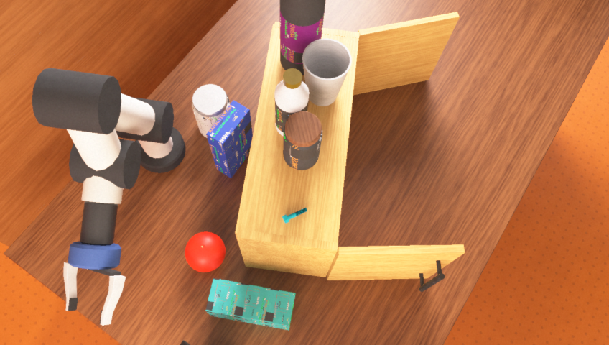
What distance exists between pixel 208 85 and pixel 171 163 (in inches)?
7.58

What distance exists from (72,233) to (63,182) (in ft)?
1.239

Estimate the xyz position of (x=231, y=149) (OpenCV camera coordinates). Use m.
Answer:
(-0.151, -0.048, 1.061)

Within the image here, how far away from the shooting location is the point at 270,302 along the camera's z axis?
984 mm

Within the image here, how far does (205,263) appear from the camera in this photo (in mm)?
1029

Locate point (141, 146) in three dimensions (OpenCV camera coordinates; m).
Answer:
(-0.366, -0.057, 1.150)

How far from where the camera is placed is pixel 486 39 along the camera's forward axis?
4.410 feet

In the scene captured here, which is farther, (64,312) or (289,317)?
(64,312)

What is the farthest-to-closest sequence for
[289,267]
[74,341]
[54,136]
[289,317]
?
[74,341] > [54,136] > [289,267] > [289,317]

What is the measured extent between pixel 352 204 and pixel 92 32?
722mm

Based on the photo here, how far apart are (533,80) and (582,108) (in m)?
1.099

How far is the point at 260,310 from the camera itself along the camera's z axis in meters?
0.979

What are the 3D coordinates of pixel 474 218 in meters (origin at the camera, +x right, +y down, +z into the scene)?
(0.383, 0.103, 1.158)

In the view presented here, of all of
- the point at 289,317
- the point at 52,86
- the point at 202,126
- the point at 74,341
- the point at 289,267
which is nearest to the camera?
the point at 52,86

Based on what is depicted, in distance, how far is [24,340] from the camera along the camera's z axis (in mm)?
1769

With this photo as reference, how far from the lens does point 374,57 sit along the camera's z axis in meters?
1.126

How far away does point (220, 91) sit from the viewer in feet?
3.638

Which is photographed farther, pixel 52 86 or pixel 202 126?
pixel 202 126

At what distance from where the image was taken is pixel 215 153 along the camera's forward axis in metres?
1.078

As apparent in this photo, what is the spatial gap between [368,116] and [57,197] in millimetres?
735

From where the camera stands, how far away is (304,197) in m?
0.900

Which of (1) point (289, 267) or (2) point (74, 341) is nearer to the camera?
(1) point (289, 267)

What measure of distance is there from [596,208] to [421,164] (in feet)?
4.044
